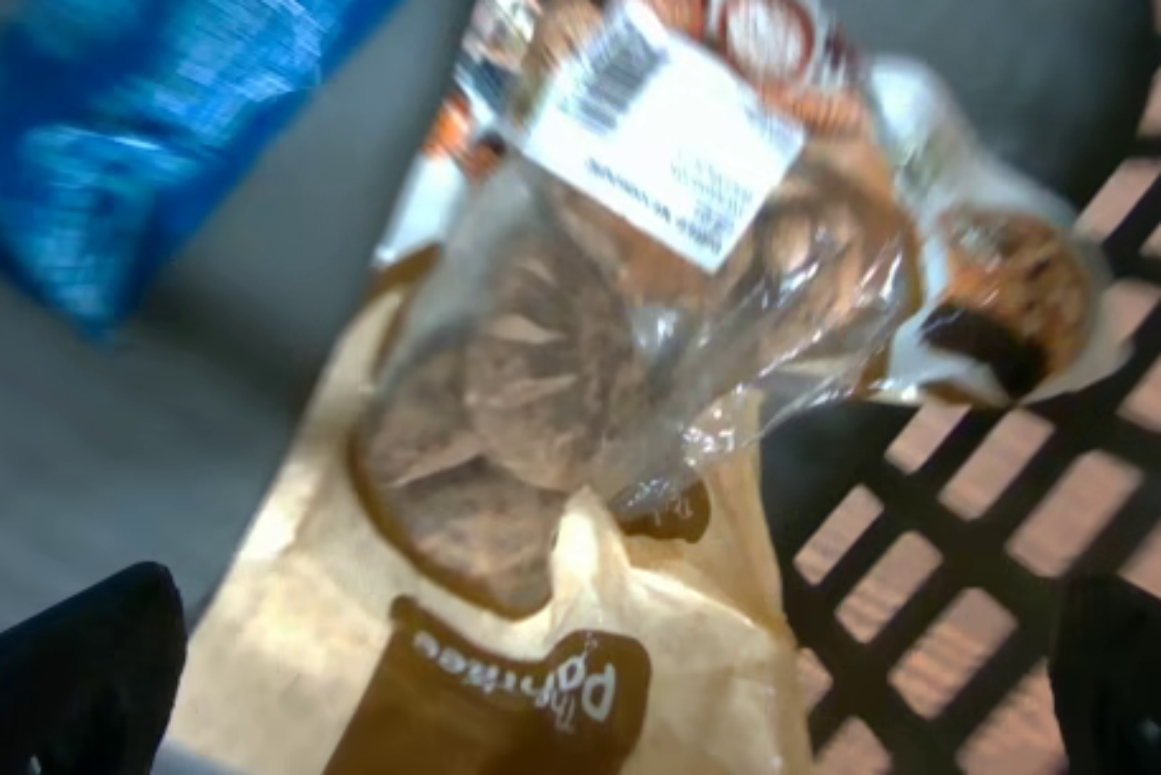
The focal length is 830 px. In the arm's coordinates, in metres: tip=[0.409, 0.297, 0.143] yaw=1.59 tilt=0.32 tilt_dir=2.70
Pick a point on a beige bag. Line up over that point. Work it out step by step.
Beige bag: at (362, 674)
Where the gripper would land: (544, 408)
Gap right in the image ≈ -0.040 m
Gap up in the image ≈ -0.057 m
Image right, in the arm's axes = (cos(yaw), sin(yaw)) = (cos(1.59), sin(1.59)) = (-0.019, 1.000)
Image up, in the arm's axes = (-sin(yaw), cos(yaw)) = (-1.000, -0.019)
Move = gap right × image right + gap up × image up = -0.040 × (-0.019, 1.000) + (-0.057) × (-1.000, -0.019) = (0.058, -0.039) m
Goal = tip + move = (0.409, 0.297) + (0.058, -0.039) = (0.467, 0.258) m
Distance to move = √(0.058² + (-0.039)²) = 0.070 m
Lined up before the move (within 0.02 m)? 0.070 ≥ 0.02, so no
